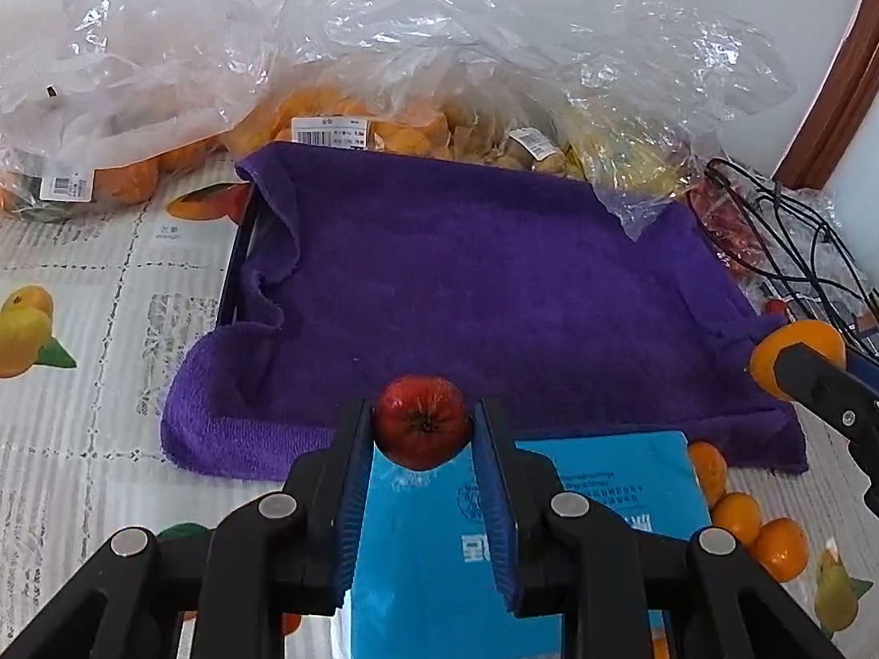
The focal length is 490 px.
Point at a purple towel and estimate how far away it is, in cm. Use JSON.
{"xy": [476, 283], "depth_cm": 30.9}
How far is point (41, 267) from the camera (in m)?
0.246
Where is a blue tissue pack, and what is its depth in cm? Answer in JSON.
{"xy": [433, 572], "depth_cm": 13.9}
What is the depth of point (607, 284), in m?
0.336
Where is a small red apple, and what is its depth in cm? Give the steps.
Location: (423, 420)
Edges: (422, 375), (422, 471)
Apparent size = 471 − 375 = 96 px
Physical size ≈ 2.4 cm
Depth = focal length × physical size / apparent size = 490 × 2.4 / 96 = 12.2 cm
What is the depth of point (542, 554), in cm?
7.1
